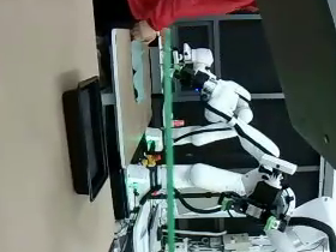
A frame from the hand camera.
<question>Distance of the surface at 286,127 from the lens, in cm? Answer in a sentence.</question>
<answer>The estimated depth of the surface at 286,127 from the camera is 483.7 centimeters.</answer>
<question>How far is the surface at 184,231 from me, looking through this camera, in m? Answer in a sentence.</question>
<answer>In this image, the depth of the surface at 184,231 is roughly 5.180 meters.</answer>
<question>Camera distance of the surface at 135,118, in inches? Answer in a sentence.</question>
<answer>The range from the camera to the surface at 135,118 is 86.7 inches.</answer>
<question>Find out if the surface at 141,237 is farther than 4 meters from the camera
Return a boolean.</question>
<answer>false</answer>
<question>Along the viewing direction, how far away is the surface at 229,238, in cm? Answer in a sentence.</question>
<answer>Seen from the camera, the surface at 229,238 lies at a depth of 509.1 centimeters.</answer>
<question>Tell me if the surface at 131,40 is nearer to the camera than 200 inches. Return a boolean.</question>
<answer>true</answer>
